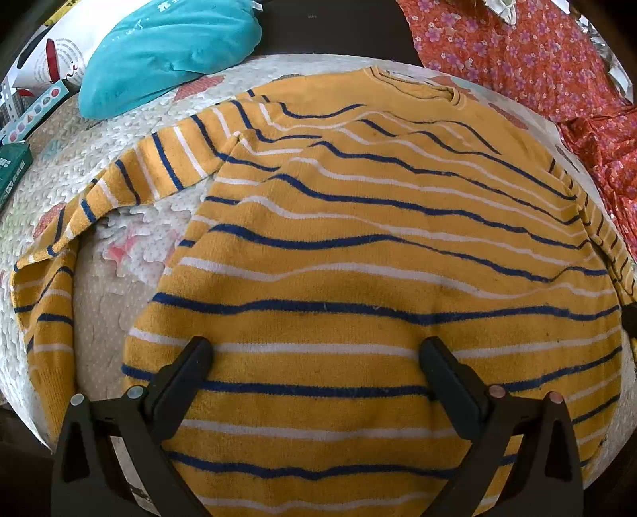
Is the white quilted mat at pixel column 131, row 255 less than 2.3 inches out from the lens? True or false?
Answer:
False.
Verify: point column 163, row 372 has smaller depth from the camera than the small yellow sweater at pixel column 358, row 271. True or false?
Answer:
True.
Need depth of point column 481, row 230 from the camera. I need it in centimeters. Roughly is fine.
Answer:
The depth is 14 centimeters.
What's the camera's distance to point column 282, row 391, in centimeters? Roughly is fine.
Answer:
Its depth is about 9 centimeters.
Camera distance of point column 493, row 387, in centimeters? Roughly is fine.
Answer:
Depth: 6 centimeters.
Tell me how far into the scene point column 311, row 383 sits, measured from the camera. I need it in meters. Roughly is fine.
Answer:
It's roughly 0.09 meters from the lens.
